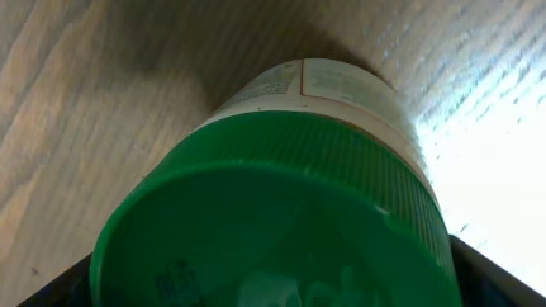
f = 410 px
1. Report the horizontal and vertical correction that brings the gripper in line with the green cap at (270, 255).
right by 0 mm, up by 26 mm
